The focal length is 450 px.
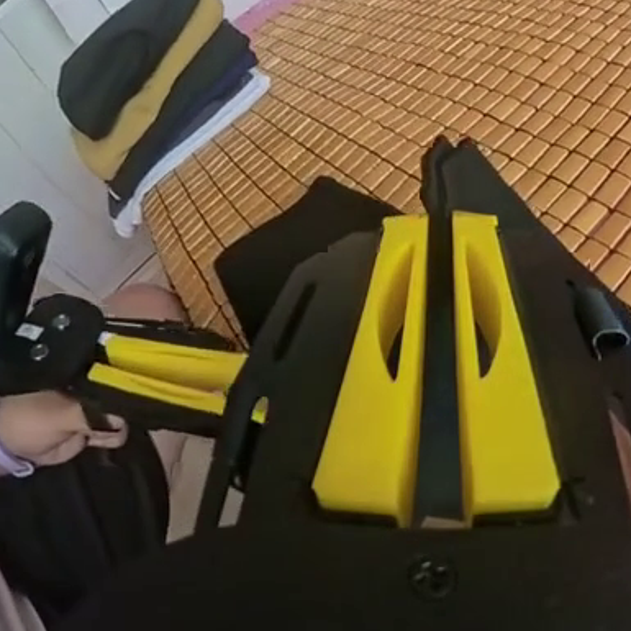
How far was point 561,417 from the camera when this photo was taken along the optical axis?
6.5 cm

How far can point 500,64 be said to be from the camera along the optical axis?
46.9cm

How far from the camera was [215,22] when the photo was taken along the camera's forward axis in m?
0.564

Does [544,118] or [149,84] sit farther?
[149,84]

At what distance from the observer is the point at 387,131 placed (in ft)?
1.631

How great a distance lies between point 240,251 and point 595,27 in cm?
52.0

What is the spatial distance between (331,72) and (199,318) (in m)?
0.423

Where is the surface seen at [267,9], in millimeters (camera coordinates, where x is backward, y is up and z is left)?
(-947, 716, 151)

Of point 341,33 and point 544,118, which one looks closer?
point 544,118

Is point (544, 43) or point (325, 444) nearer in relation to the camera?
point (325, 444)

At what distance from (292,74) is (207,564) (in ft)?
2.511

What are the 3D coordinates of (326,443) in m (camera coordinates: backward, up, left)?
(-0.072, -0.020, -0.001)

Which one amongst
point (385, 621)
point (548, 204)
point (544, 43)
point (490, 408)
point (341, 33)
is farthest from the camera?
point (341, 33)

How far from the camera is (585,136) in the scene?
0.364m

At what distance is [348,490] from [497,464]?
22 mm

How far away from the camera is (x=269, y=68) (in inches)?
29.45

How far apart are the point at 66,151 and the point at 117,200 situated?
72.4 cm

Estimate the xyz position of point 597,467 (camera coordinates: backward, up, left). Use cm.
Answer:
(-5.8, -2.4, -3.9)

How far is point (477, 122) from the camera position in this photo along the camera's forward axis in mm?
441

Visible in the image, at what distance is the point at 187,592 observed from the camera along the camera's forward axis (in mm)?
54

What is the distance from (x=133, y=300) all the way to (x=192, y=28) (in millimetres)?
369

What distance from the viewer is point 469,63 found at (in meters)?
0.498

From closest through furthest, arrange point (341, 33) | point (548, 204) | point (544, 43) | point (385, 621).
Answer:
point (385, 621) → point (548, 204) → point (544, 43) → point (341, 33)
